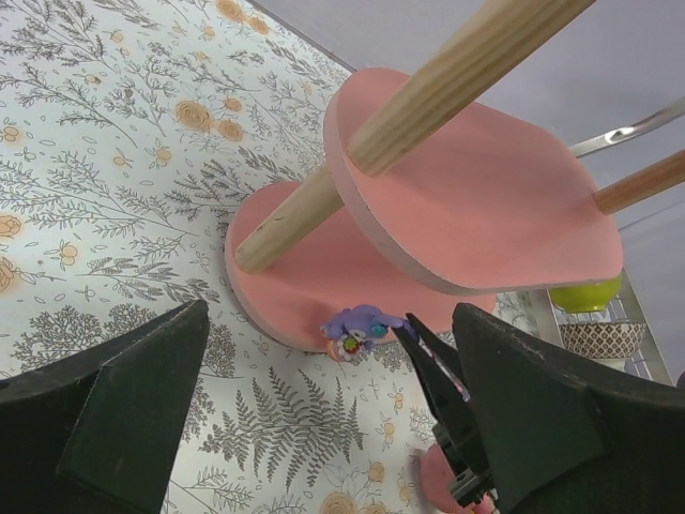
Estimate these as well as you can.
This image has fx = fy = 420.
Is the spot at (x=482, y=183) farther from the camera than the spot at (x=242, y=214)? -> No
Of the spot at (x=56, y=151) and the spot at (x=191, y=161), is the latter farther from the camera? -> Yes
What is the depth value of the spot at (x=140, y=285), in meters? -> 0.339
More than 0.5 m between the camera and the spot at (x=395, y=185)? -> No
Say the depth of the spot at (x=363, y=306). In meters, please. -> 0.343
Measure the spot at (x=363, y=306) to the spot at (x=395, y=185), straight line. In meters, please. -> 0.119
